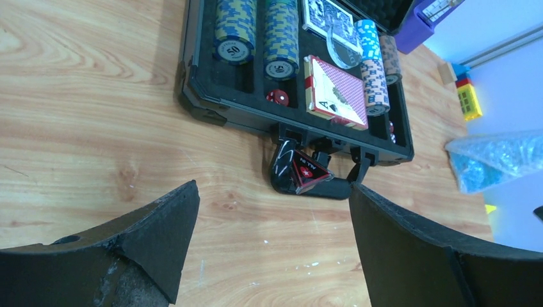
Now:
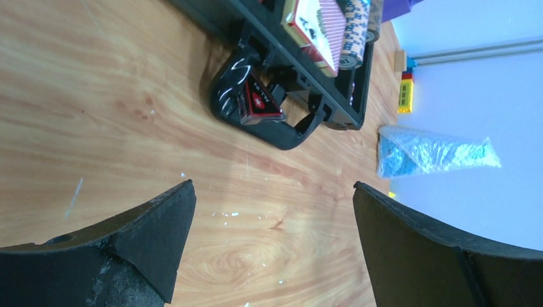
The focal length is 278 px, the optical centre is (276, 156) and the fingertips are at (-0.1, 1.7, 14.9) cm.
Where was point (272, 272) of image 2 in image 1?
out of view
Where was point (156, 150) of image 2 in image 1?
[243, 228]
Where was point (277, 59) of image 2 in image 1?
[312, 136]
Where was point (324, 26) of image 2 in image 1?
[343, 96]
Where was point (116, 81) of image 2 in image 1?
[209, 190]
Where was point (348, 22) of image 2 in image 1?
[366, 79]
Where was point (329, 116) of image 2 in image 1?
[374, 160]
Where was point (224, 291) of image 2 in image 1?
out of view
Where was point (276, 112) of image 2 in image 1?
[324, 174]
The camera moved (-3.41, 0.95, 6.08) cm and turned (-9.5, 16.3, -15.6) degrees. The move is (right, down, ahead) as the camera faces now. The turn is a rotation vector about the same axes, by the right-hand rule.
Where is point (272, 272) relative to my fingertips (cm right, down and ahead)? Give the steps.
In image 1: out of view, so can't triangulate
Depth ≈ 31.0 cm
Right of the camera = (x − centre x) × depth ÷ focal length = (272 − 276) × 31.0 ÷ 278 = -0.4 cm
Down from the camera = (y − centre y) × depth ÷ focal length = (272 − 156) × 31.0 ÷ 278 = 12.9 cm
From the fingertips = (right, down, depth) − fingertips = (-0.4, 12.9, 31.0) − (-0.1, 1.7, 14.9) = (-0.3, 11.2, 16.1) cm
Between the fingers? no
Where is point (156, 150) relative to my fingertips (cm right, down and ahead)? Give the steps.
In image 1: (243, 228)
Lens distortion: small, but the shift is too small to rely on once the turn is undone
Depth ≈ 19.0 cm
Right of the camera = (x − centre x) × depth ÷ focal length = (156 − 276) × 19.0 ÷ 278 = -8.2 cm
Down from the camera = (y − centre y) × depth ÷ focal length = (150 − 156) × 19.0 ÷ 278 = -0.4 cm
From the fingertips = (right, down, depth) − fingertips = (-8.2, -0.4, 19.0) − (-0.1, 1.7, 14.9) = (-8.1, -2.1, 4.1) cm
Between the fingers? no
